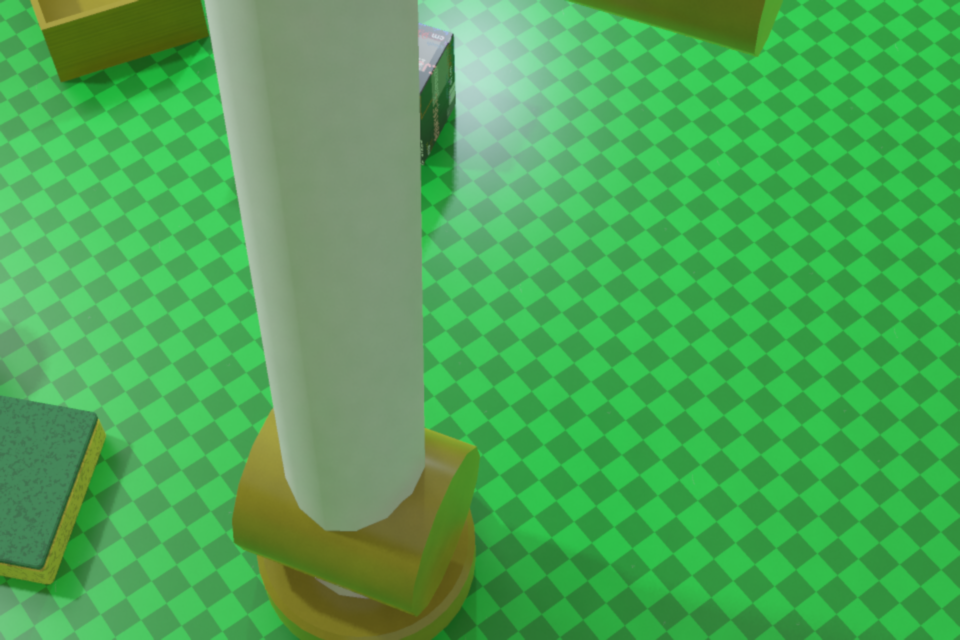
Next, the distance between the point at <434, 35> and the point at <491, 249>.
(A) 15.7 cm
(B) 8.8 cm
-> (A) 15.7 cm
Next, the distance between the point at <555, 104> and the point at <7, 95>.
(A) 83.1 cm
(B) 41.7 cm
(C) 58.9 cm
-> (B) 41.7 cm
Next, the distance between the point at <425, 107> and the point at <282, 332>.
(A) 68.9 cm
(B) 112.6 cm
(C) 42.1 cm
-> (C) 42.1 cm
